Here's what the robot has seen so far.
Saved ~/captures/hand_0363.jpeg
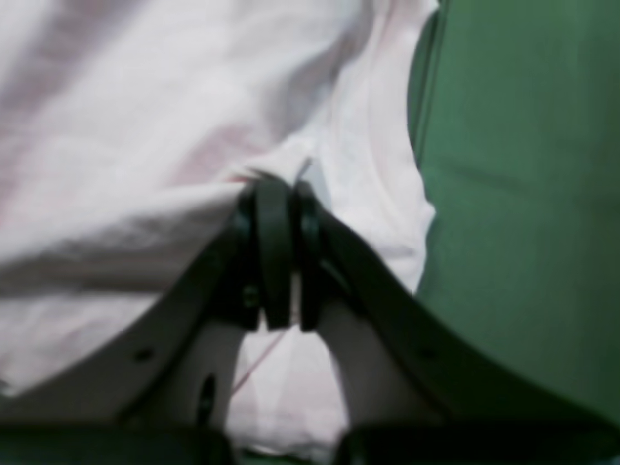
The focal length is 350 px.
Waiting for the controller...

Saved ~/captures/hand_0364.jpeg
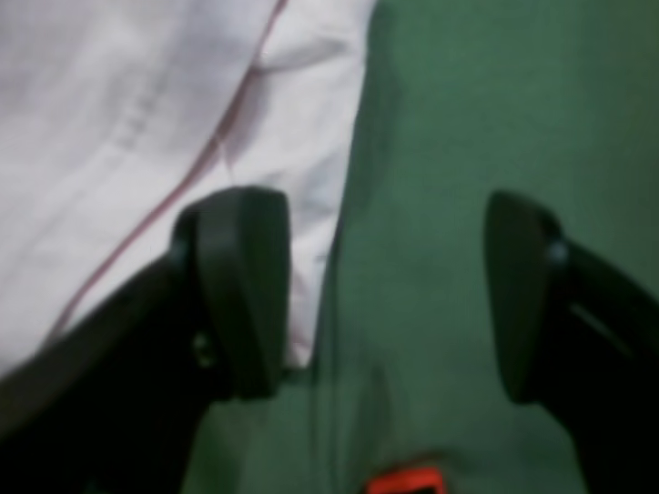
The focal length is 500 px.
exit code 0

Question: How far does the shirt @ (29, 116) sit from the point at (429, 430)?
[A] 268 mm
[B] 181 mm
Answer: [B] 181 mm

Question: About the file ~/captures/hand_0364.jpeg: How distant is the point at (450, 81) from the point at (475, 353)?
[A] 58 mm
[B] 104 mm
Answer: [B] 104 mm

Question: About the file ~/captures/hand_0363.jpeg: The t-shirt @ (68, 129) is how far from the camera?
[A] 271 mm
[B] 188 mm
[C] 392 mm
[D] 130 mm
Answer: [B] 188 mm

